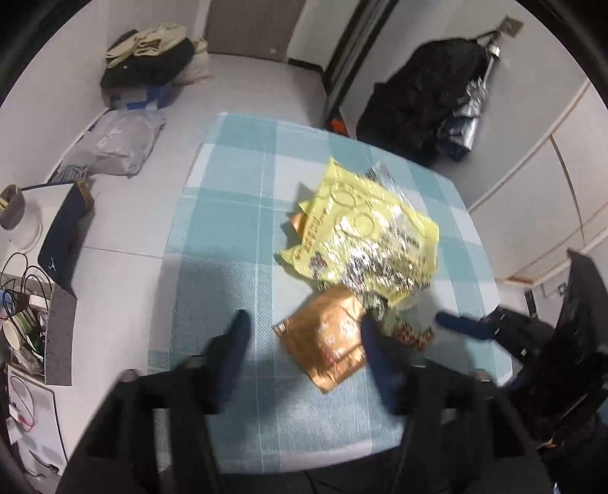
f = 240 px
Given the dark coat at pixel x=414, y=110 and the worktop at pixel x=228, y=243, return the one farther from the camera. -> dark coat
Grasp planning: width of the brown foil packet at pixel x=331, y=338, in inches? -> 2.4
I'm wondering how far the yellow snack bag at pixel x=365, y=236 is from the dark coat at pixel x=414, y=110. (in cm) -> 42.0
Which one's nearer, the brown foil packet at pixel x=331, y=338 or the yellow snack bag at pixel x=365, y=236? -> brown foil packet
